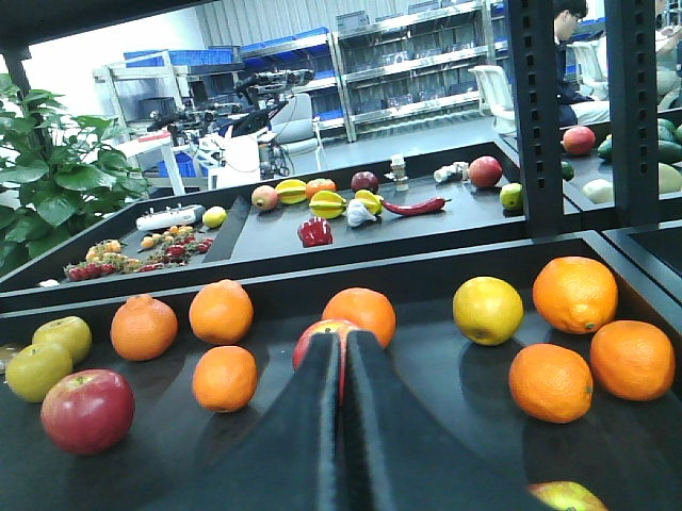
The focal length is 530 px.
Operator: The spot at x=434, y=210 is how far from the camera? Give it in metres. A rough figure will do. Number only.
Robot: 1.25
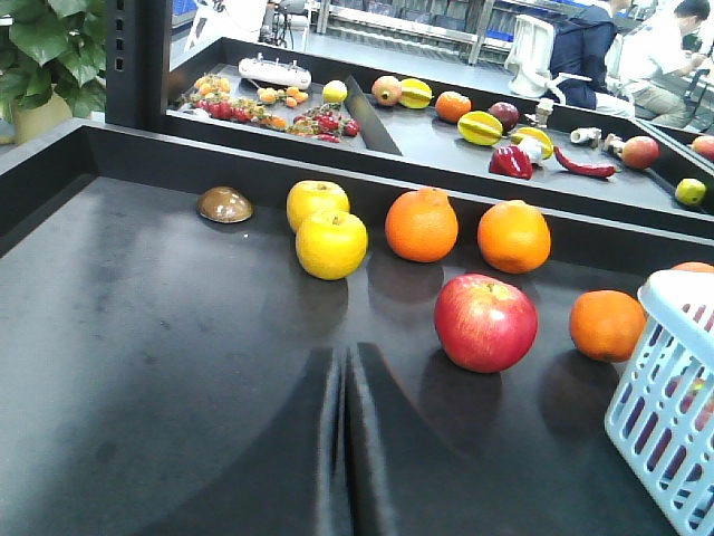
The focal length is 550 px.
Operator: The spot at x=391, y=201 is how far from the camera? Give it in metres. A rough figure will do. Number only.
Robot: 0.78
